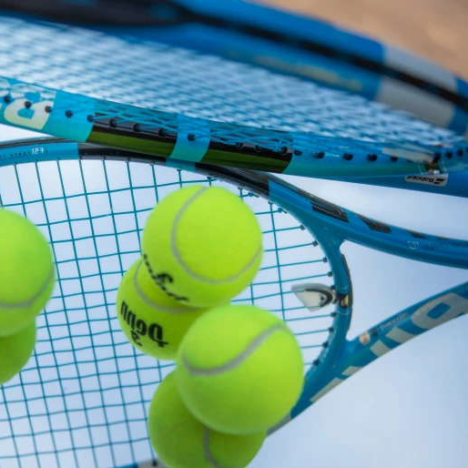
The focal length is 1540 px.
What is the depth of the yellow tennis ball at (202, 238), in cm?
82.5
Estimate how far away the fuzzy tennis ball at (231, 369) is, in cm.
80.1
